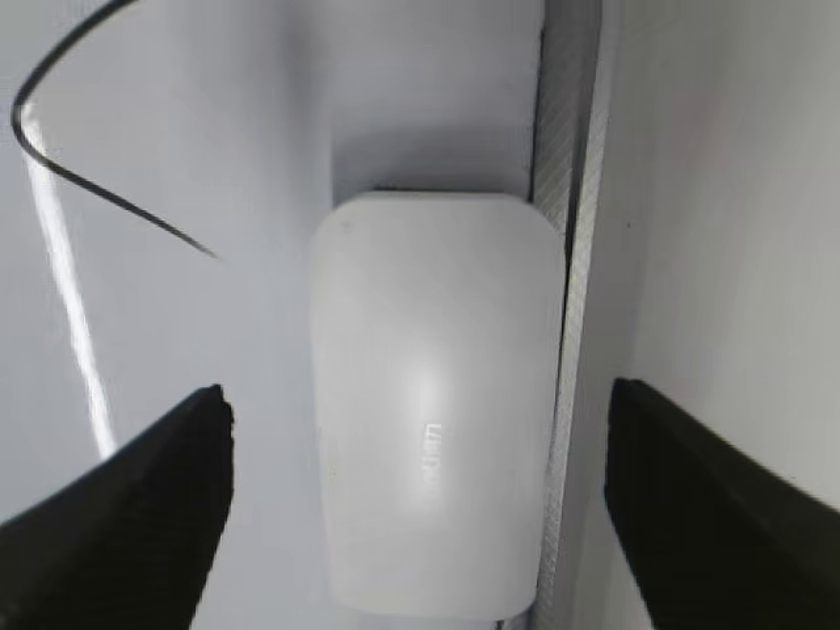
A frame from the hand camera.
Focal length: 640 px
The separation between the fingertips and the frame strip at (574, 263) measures 8.2 cm.
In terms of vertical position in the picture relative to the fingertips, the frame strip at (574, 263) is further up.
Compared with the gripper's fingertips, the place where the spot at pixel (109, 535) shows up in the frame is lower.
